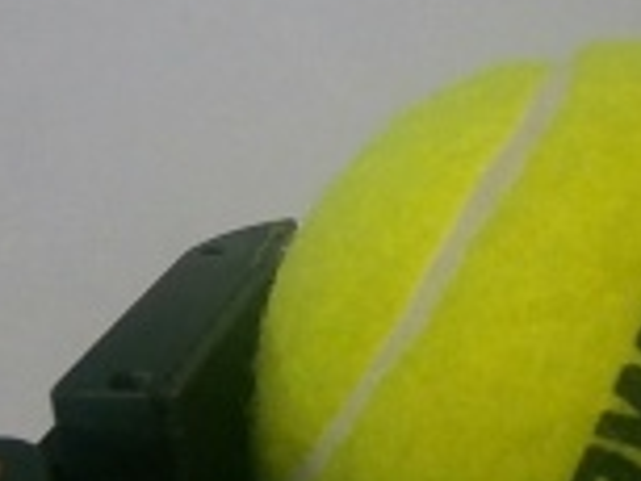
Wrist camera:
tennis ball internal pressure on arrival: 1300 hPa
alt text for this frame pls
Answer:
Close-up of a tennis ball beside a dark gripper finger.
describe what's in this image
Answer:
A close-up of a yellow-green tennis ball with a pale seam and partly visible black printing, next to a dark angular gripper part against a plain grey background.
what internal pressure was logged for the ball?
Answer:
The logged internal pressure is 1300 hPa.
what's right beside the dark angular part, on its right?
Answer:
a tennis ball
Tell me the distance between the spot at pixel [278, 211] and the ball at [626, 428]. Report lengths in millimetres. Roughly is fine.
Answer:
The spot at pixel [278, 211] and the ball at [626, 428] are 136 mm apart.
